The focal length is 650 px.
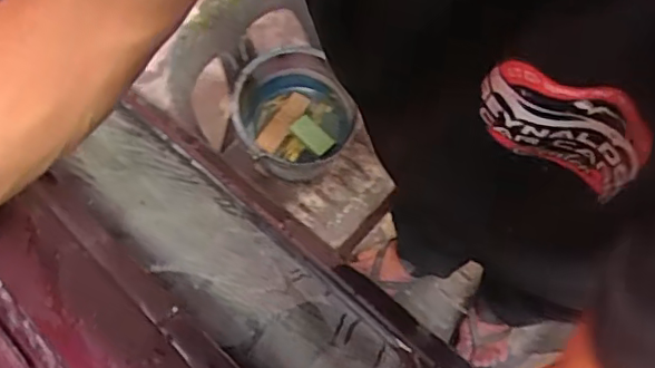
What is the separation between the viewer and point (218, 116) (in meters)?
1.93

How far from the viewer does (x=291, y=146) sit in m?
1.46

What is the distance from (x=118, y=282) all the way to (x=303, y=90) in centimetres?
113.4

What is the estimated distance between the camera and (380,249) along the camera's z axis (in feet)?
4.68

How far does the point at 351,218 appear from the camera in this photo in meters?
1.51

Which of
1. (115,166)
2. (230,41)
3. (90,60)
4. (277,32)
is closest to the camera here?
(90,60)

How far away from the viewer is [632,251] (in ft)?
0.73

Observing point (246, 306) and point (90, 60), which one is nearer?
point (90, 60)

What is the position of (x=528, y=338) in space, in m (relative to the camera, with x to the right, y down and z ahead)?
(0.439, 0.337, 1.419)

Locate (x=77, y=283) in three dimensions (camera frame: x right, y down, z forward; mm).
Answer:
(-152, 61, 394)

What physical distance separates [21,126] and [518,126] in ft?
0.87

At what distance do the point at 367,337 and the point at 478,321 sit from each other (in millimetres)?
643

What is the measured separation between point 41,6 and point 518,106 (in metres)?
0.27

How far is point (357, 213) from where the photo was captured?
4.947ft

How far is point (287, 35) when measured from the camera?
206.9 centimetres

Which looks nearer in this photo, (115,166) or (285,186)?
(115,166)

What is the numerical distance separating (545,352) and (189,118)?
0.89m

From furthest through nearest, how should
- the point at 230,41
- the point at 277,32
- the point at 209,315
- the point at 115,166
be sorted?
1. the point at 277,32
2. the point at 230,41
3. the point at 115,166
4. the point at 209,315

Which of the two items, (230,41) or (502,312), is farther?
(230,41)

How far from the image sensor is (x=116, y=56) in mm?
372

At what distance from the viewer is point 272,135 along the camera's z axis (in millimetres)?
1467

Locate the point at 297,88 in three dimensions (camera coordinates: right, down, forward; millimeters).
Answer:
(-68, -221, 1503)
